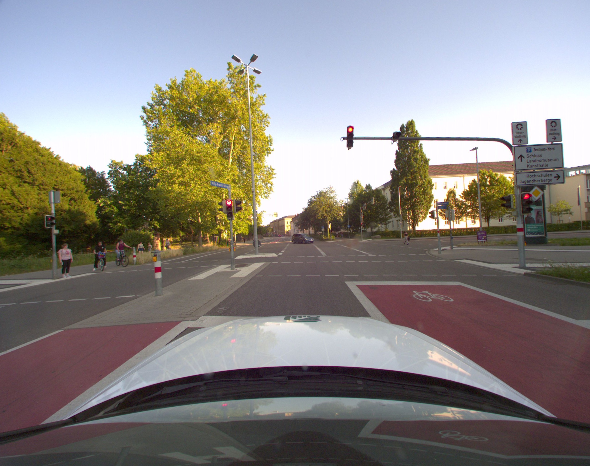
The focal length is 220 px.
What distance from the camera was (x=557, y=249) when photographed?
13383 mm

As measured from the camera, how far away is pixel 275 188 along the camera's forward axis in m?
42.6

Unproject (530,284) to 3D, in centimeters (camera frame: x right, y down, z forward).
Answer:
(659, 149, 630)

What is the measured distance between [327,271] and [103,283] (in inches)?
350

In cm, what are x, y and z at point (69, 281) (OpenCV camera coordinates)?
(-1069, 227, 1026)

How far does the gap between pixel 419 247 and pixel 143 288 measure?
21.0 m

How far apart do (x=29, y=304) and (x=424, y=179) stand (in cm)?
4421

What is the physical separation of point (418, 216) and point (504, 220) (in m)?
28.2

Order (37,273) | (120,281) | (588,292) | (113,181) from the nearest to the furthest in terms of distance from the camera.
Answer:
(588,292) → (120,281) → (37,273) → (113,181)

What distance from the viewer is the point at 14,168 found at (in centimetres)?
2664

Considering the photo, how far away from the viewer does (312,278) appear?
295 inches

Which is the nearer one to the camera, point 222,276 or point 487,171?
point 222,276

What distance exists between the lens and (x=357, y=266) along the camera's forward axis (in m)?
10.1

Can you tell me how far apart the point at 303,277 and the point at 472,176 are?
200 ft

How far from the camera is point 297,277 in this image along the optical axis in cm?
778

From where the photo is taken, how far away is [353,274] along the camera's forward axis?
26.7ft

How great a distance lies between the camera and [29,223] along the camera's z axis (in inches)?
927

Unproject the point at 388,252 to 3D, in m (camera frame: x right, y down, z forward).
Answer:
(6.57, 1.54, 16.25)

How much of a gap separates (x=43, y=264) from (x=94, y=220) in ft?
63.4

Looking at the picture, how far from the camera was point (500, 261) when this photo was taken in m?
10.4

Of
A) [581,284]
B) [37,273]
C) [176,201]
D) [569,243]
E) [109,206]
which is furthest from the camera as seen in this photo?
[109,206]

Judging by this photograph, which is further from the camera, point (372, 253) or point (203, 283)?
point (372, 253)

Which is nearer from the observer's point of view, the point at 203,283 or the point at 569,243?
the point at 203,283
